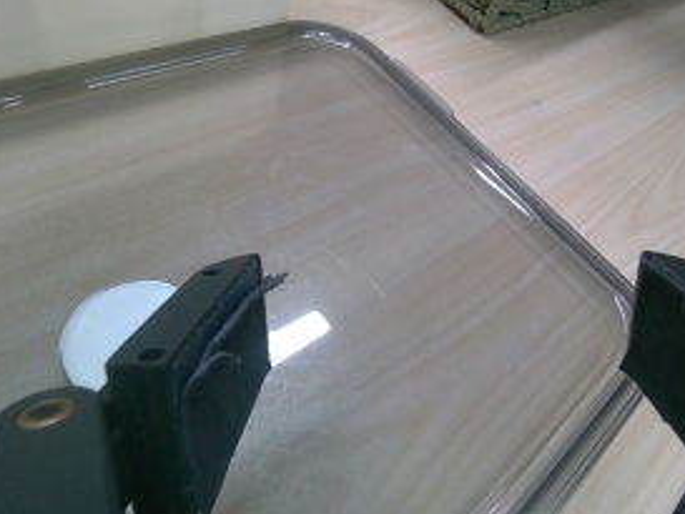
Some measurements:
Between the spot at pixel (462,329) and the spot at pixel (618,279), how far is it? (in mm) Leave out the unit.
72
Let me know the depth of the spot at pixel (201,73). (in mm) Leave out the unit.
217
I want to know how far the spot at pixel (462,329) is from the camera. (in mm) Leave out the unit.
177
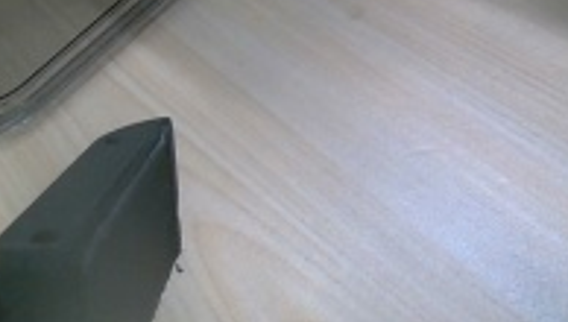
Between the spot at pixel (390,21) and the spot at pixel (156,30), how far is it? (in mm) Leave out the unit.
90
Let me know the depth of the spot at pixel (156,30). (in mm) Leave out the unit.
233
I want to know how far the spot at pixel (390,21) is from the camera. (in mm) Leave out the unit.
191
